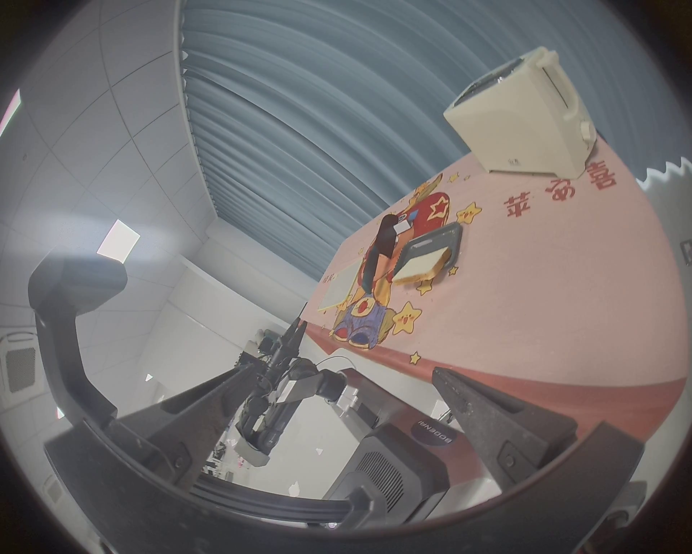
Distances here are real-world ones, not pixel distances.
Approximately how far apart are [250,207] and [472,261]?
2.913 meters

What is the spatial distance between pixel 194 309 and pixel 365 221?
3.849 m

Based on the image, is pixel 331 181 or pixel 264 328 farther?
pixel 264 328

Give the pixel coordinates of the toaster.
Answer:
[522,115]

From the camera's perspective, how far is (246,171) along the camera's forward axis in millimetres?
1751

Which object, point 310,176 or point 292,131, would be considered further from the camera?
point 310,176

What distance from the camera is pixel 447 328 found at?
23.2 cm

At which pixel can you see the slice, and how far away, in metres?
[422, 265], 0.308 metres

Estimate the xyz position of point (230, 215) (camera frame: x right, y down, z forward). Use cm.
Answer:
(-218.3, -114.8, 312.2)

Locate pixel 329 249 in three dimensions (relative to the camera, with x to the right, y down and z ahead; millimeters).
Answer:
(-225, -366, 2536)

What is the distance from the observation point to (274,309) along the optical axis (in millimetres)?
3840

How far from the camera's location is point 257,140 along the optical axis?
130.0cm

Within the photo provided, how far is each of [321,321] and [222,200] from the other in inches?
126.64

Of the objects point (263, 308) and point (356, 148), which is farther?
point (263, 308)

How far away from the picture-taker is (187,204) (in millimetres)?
2272

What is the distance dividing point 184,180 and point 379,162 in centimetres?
262.1

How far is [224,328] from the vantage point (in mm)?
3387

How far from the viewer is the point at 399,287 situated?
384 millimetres

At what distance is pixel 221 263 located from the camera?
3.545 meters
